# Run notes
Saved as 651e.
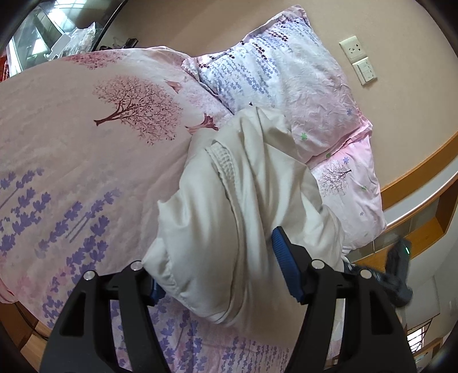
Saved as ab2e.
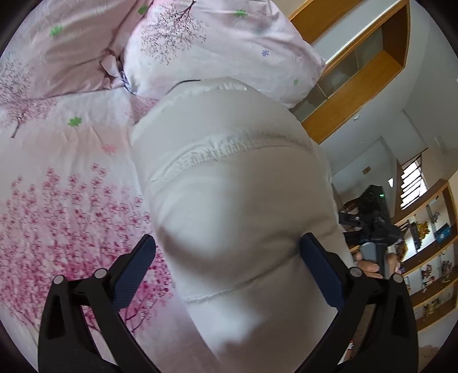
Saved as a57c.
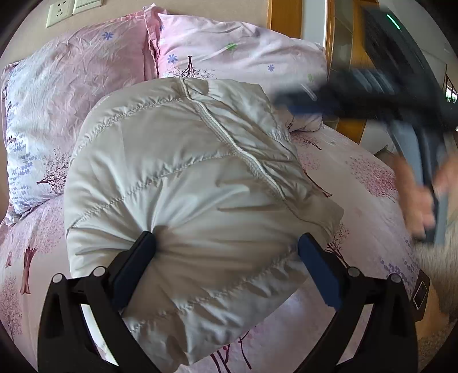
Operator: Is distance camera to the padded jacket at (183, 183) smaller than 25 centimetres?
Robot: Yes.
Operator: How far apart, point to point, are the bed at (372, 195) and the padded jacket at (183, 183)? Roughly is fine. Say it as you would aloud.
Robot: Thirty-nine centimetres.
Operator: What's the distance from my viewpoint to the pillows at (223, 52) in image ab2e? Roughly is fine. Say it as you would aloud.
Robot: Twenty-seven centimetres.
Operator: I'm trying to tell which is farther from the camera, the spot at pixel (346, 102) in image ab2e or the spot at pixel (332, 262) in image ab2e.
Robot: The spot at pixel (346, 102) in image ab2e.
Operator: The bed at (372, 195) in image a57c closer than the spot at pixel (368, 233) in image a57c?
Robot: No.
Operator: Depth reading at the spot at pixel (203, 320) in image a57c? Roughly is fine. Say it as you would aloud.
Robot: Eight centimetres.
